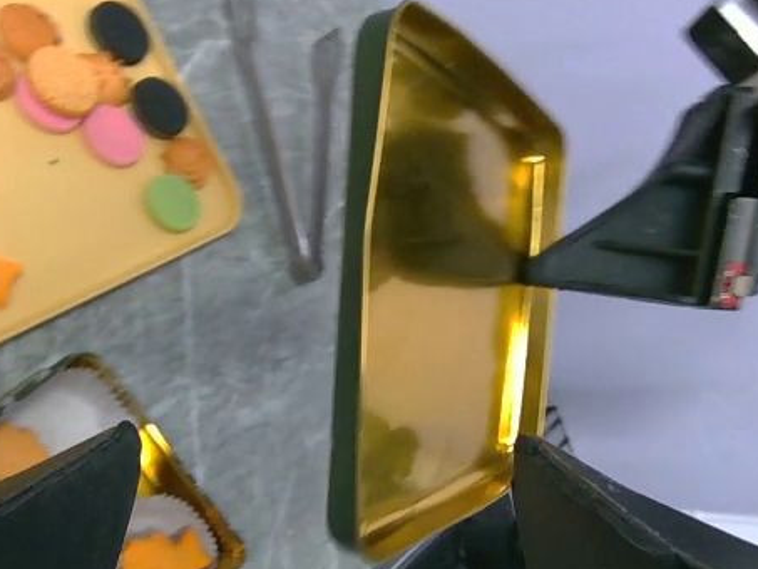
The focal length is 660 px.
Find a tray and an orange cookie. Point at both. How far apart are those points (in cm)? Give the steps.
Tray: pixel (59, 213), depth ≈ 43.3 cm
Orange cookie: pixel (25, 29), depth ≈ 43.4 cm
Offset in the image plane ≈ 12.6 cm
Depth offset = 43.4 − 43.3 = 0.1 cm
Total distance = √(offset in the image plane² + depth offset²) = √(12.6² + 0.1²) = 12.6 cm
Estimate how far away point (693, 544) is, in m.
0.084
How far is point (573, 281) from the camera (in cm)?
32.4
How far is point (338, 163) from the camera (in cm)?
66.2
